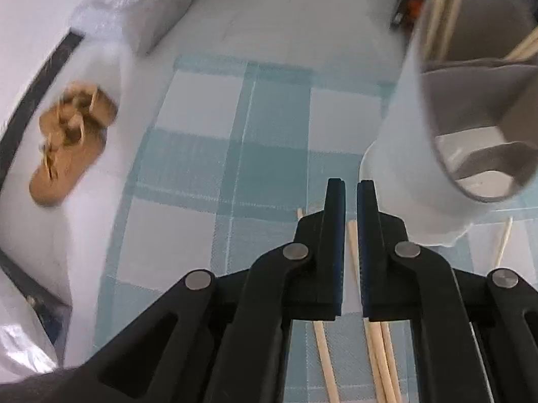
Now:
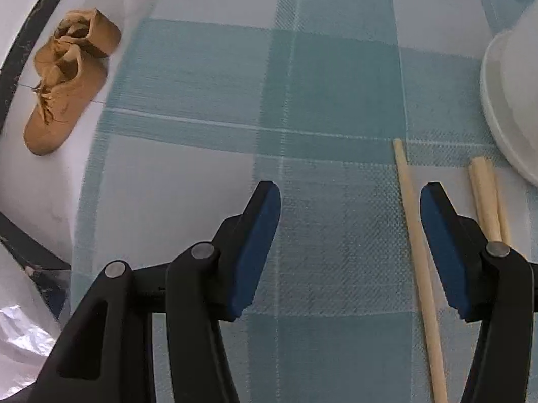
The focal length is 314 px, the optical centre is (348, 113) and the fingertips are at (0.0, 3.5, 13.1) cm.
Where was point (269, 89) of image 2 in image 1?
[226, 176]
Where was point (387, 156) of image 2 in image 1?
[293, 218]
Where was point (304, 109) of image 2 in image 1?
[246, 190]
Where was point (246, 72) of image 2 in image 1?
[212, 165]
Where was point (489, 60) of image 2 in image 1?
[365, 160]
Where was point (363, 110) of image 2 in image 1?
[281, 191]
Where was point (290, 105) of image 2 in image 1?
[239, 187]
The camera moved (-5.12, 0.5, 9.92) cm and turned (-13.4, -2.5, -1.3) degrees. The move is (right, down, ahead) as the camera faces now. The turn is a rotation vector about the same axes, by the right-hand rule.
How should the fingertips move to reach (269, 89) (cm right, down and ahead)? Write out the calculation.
Same point in image 1: (226, 176)
Lens distortion: too large to triangulate
Depth: about 14.8 cm
Right of the camera = (x - centre x) * depth / focal length = (269 - 348) * 14.8 / 314 = -3.7 cm
Down from the camera = (y - centre y) * depth / focal length = (89 - 113) * 14.8 / 314 = -1.1 cm
From the fingertips = (right, down, depth) - fingertips = (-3.7, -1.1, 14.8) - (0.0, 3.5, 13.1) = (-3.7, -4.6, 1.7) cm
Between the fingers? no
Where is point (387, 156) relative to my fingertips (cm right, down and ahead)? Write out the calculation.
Same point in image 1: (293, 218)
Lens distortion: small
Corrected for the turn = (293, 218) rotated by (13.4, 2.5, 1.3) degrees = (308, 140)
Disparity in x = 308 - 387 = -79 px
Pixels from centre = 308 - 348 = -40 px
Depth = (focal length * move right - pixels from centre * move ahead) / disparity = (314 * (-5.12) - (-40) * 9.92) / (-79) = (-1607.68 - (-396.8)) / (-79) = -1210.88 / (-79) = 15.3 cm
Right of the camera = (x - centre x) * depth / focal length = (387 - 348) * 15.3 / 314 = 1.9 cm
Down from the camera = (y - centre y) * depth / focal length = (156 - 113) * 15.3 / 314 = 2.1 cm
From the fingertips = (right, down, depth) - fingertips = (1.9, 2.1, 15.3) - (0.0, 3.5, 13.1) = (1.9, -1.4, 2.2) cm
Between the fingers? no
